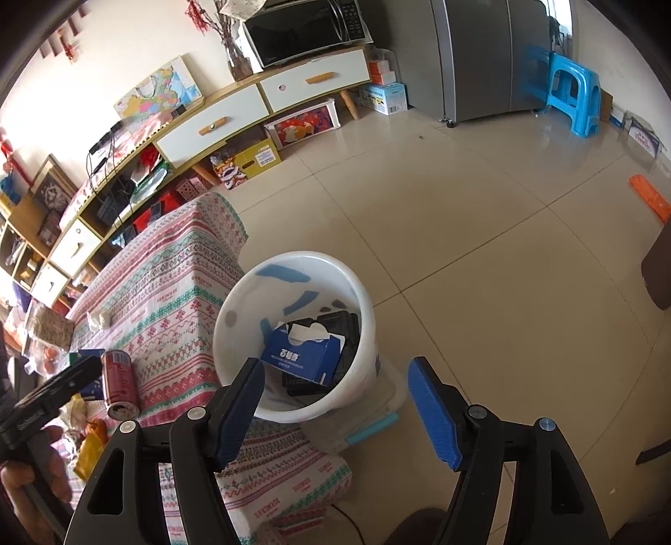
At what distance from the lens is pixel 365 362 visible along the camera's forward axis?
220 millimetres

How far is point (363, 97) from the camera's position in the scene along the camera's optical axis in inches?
41.98

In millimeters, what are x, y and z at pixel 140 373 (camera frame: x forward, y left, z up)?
(259, 262, -105)

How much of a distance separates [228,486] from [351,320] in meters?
0.26

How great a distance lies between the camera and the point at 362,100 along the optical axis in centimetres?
109.0

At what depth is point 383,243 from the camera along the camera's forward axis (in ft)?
2.14

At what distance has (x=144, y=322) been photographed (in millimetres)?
299

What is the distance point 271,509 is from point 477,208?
2.634 ft

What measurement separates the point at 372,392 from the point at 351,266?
0.35m

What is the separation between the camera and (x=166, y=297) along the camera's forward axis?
314 millimetres

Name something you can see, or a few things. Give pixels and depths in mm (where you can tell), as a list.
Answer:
- bin [239,310]: 305 mm
- can [120,377]

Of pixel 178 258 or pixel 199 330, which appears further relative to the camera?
pixel 178 258

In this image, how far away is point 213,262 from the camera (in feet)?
1.24

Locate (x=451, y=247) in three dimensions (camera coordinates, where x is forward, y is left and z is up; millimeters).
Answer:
(600, -289, 120)

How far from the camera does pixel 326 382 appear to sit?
0.30 meters

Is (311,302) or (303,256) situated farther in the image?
(311,302)

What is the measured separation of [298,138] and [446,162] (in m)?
0.67
